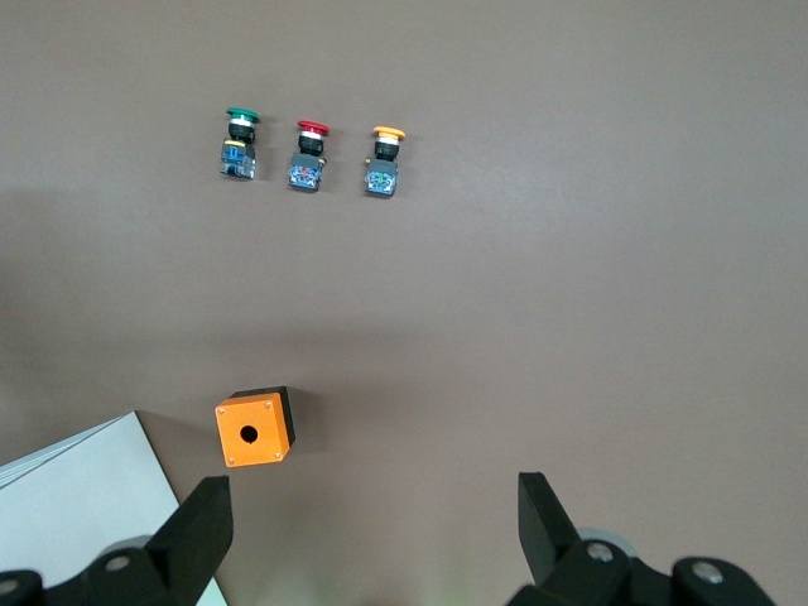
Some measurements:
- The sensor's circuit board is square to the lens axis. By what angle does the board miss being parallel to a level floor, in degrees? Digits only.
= 7
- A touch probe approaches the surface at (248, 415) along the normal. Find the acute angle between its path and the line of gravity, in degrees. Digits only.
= 3
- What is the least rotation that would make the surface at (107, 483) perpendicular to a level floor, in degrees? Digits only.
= 4
